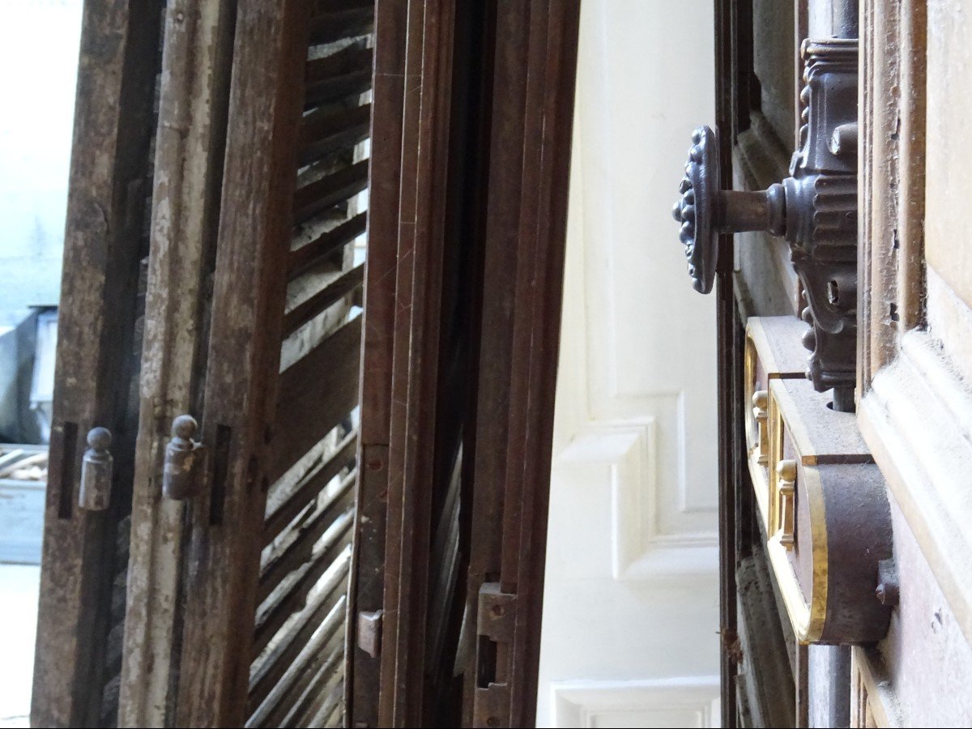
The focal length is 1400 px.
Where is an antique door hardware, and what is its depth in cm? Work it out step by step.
Pixel: (798, 213)
Edge pixels: (803, 44), (836, 408)
Size in pixels = sqrt((836 - 803)^2 + (408 - 44)^2) = 365 px
Real size: about 13.7 cm
Distance = focal length * real size / size in pixels = 1400 * 13.7 / 365 = 52.5 cm
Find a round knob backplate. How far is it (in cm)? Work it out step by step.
Pixel: (701, 208)
Edge pixels: (699, 292), (701, 126)
Size in pixels = sqrt((701 - 699)^2 + (292 - 126)^2) = 166 px
Real size: about 6.3 cm
Distance = focal length * real size / size in pixels = 1400 * 6.3 / 166 = 53.1 cm
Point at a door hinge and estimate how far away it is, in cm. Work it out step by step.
Pixel: (184, 461)
Edge pixels: (180, 500), (186, 415)
Size in pixels = sqrt((186 - 180)^2 + (500 - 415)^2) = 85 px
Real size: about 5.8 cm
Distance = focal length * real size / size in pixels = 1400 * 5.8 / 85 = 95.5 cm
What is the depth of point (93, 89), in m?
0.951
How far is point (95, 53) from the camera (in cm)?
95.1
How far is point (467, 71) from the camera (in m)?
0.961
